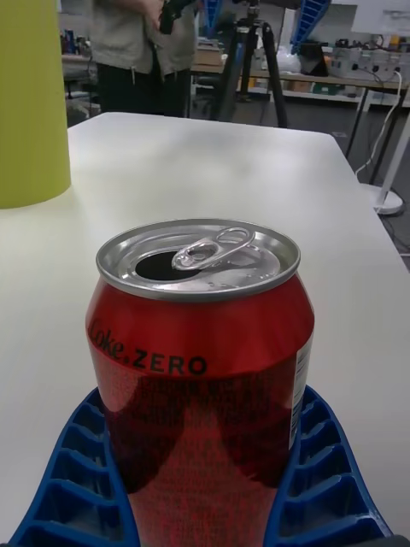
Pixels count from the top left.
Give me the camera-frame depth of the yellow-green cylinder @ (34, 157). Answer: 0.408 metres
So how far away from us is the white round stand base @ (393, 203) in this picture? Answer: 2.292 metres
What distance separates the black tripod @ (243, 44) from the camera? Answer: 1.198 metres
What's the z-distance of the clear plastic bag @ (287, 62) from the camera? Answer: 2.236 metres
